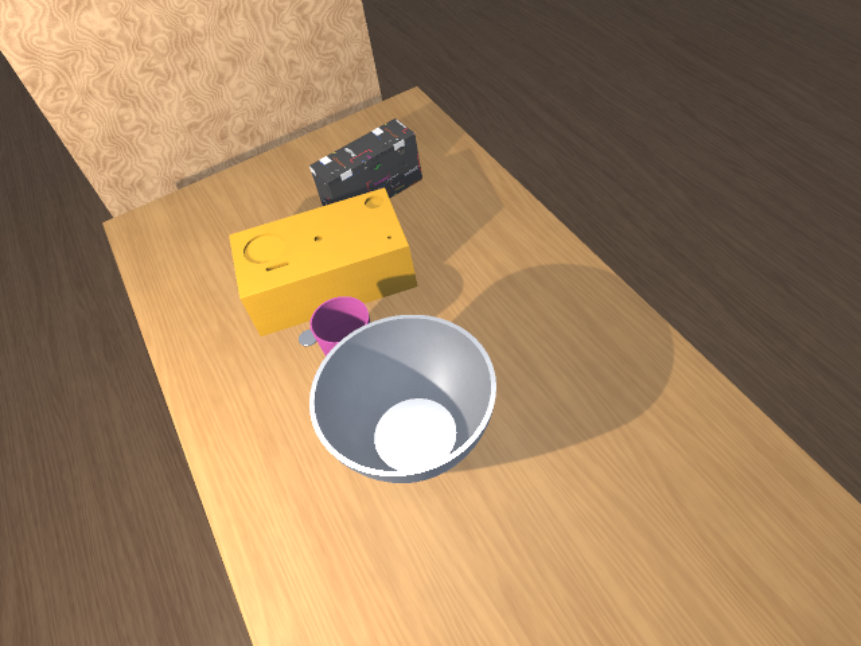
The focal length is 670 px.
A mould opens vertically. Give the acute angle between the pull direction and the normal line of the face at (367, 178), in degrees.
90
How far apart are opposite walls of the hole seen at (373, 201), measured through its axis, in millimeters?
23
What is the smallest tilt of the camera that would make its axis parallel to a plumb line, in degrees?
38
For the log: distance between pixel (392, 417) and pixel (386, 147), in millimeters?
368
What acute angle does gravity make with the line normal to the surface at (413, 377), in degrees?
58
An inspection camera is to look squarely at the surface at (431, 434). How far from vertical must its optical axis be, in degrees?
0
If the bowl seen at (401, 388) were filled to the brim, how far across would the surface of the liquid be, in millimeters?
166
